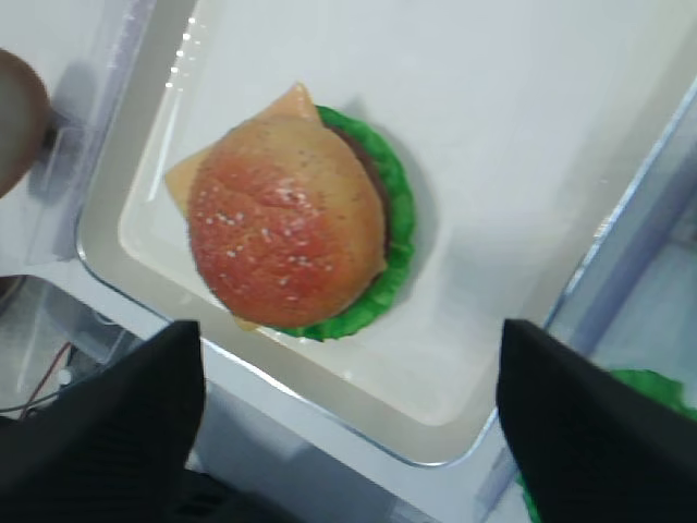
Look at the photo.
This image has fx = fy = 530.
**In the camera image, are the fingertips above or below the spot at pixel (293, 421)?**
Above

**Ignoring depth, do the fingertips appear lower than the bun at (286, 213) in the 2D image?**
Yes

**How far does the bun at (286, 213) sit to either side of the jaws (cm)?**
Left: 2.5 centimetres

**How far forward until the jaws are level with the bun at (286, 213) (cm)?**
9.4 centimetres

